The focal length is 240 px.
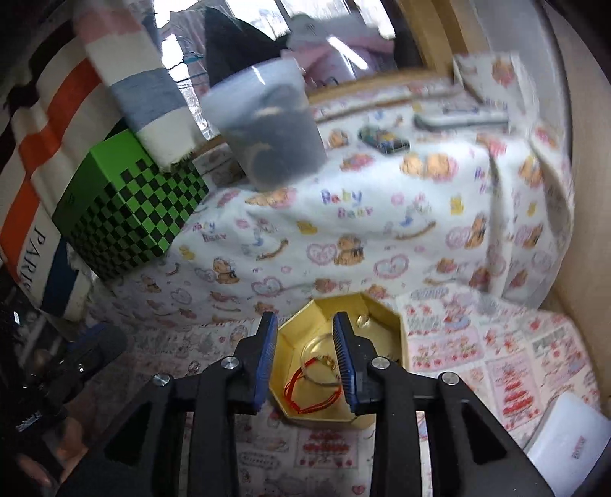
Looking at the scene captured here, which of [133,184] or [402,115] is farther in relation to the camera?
[402,115]

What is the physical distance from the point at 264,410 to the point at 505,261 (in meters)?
0.275

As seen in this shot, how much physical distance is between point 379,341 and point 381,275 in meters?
0.067

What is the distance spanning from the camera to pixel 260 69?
13.0 cm

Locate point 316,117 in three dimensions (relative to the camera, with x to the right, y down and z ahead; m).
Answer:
(0.012, -0.159, 0.232)

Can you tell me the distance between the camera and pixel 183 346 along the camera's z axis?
0.294 m

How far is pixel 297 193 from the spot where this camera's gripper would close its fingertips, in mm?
100

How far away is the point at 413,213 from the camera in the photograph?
17.1 centimetres

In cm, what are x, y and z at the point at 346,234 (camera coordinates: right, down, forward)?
(3.5, -2.0, 19.8)

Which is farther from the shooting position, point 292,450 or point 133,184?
point 133,184

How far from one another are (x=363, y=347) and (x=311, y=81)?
0.349 metres

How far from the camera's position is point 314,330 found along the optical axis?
0.794 feet

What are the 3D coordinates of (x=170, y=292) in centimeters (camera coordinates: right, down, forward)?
(-18.2, 4.6, 27.7)

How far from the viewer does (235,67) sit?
0.326m

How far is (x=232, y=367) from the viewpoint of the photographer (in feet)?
0.240

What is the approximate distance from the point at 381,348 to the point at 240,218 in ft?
0.565

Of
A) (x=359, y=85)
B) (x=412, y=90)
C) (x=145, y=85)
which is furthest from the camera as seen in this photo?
(x=359, y=85)

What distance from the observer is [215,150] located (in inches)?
10.70

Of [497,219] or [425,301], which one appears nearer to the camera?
[497,219]

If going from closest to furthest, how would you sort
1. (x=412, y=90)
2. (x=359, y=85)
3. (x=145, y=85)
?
(x=145, y=85) → (x=412, y=90) → (x=359, y=85)

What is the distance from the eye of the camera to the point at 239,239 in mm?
211

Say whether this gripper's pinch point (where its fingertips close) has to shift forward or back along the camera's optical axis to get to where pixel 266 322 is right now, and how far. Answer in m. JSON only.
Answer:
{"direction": "back", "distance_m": 0.021}

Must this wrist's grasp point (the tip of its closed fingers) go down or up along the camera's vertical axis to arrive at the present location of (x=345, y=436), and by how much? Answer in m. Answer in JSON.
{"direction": "down", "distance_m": 0.109}

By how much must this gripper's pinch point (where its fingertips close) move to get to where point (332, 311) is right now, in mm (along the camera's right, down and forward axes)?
(26, 18, 106)

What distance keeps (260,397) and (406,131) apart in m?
0.232

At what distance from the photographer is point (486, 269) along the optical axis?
0.677ft

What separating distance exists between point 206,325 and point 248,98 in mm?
295
